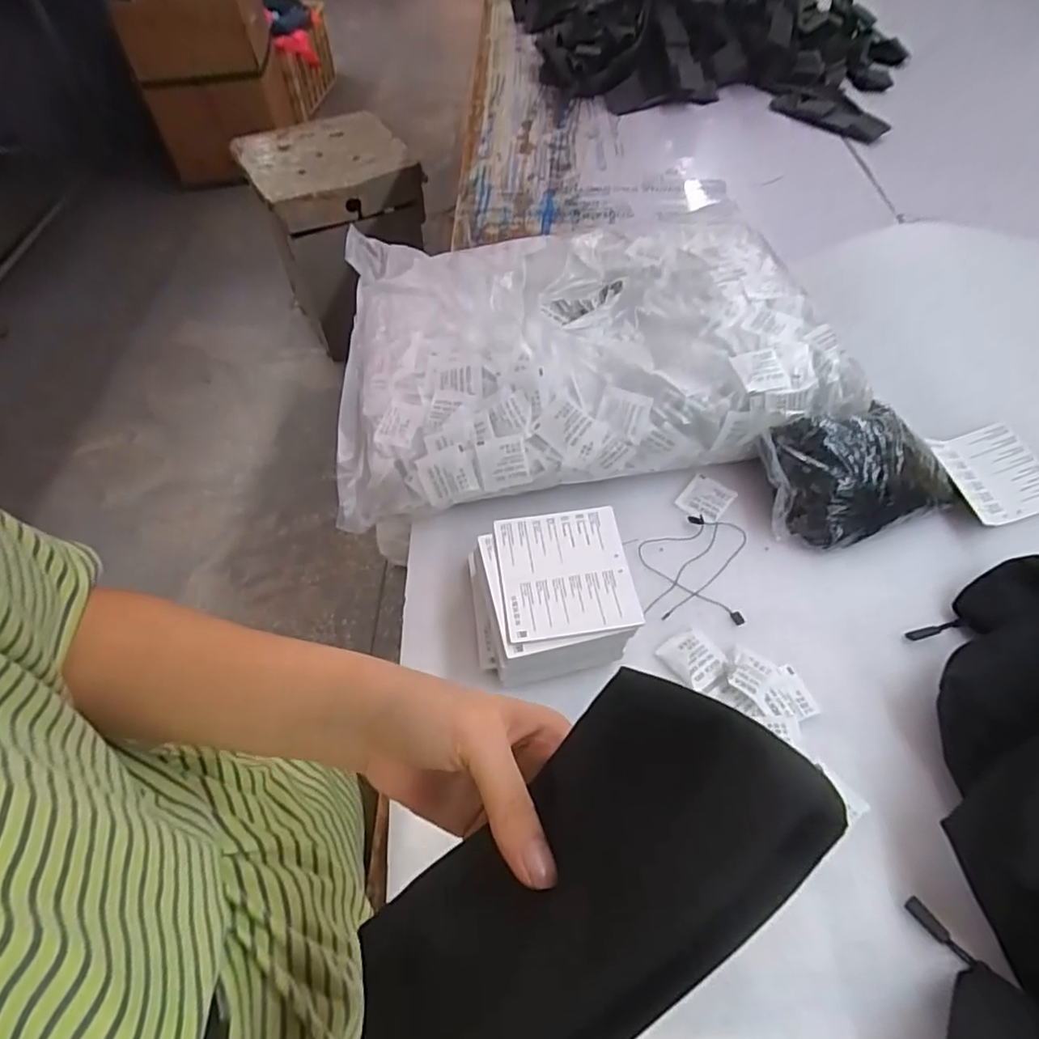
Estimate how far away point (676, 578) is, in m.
0.490
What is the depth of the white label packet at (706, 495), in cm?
53.4
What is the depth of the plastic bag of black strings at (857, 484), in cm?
50.3
